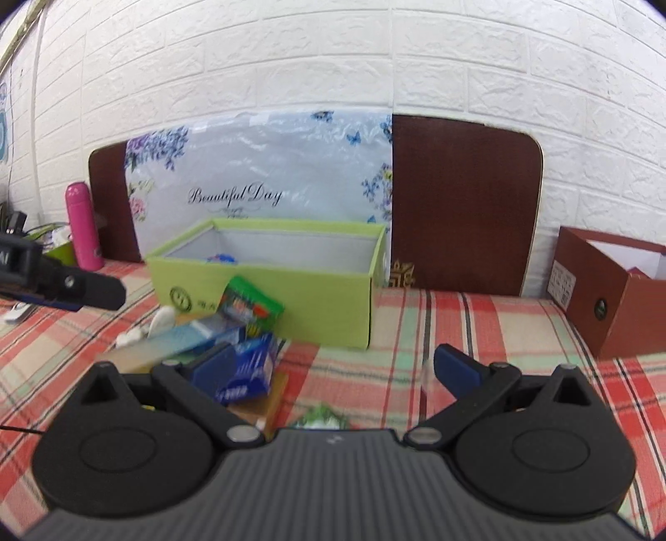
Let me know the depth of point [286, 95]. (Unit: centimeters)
Roughly 39.2 cm
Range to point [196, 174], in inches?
Roughly 17.5 in
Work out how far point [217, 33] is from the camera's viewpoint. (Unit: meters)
Roughly 0.362 m
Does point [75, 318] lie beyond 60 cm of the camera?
Nope
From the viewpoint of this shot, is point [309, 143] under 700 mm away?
Yep
